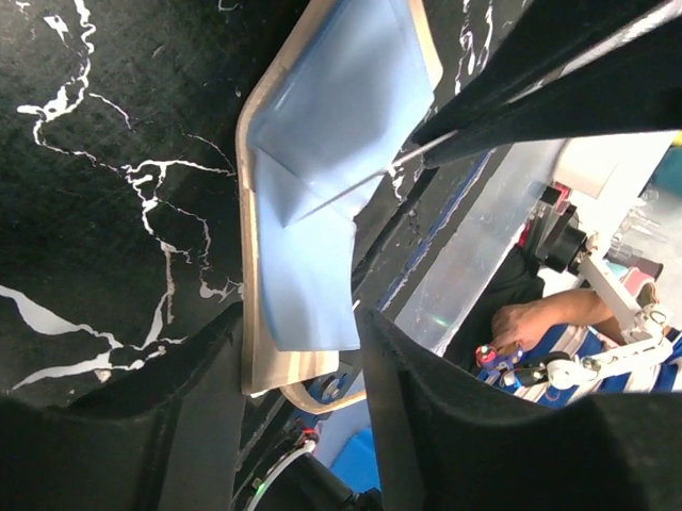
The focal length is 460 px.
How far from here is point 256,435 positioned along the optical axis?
30.5cm

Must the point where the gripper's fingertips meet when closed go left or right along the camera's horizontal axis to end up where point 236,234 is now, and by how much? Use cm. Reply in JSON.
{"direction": "left", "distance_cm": 2.6}

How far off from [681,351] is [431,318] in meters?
0.717

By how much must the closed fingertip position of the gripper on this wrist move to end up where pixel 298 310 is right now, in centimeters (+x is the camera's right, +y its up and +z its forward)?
(-0.2, 0.0, 0.8)

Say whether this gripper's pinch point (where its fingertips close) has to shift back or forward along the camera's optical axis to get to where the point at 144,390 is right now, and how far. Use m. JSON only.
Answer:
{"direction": "back", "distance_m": 0.072}

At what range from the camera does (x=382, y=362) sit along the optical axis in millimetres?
103

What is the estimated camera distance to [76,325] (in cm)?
12.7

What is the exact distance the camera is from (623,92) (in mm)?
88

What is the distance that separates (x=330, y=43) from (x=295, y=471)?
0.271 m

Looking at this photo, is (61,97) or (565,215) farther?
(565,215)

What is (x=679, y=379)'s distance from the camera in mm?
946

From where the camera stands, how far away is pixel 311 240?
0.175 m

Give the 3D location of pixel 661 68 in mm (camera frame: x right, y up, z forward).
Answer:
(54, 31, 81)

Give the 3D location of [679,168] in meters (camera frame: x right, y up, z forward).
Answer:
(1.586, 0.408, 2.256)

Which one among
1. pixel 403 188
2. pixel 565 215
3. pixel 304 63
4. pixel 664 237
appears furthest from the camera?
pixel 664 237

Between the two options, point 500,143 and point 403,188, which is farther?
point 403,188

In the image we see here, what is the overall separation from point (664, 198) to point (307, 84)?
275.5cm

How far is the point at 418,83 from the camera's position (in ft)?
0.678

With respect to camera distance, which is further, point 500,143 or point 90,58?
point 500,143

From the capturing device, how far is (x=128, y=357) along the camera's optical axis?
0.153m

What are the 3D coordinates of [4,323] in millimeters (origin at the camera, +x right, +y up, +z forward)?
(-84, -17, 108)

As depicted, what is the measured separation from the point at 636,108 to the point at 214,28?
0.097 metres

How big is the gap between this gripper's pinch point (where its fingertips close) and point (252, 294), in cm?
2.1

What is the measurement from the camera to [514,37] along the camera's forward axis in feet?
0.333

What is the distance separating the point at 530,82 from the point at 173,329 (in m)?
0.137

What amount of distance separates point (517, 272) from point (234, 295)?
39.20 inches

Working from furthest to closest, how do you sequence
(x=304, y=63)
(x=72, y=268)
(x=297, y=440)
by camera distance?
(x=297, y=440)
(x=304, y=63)
(x=72, y=268)
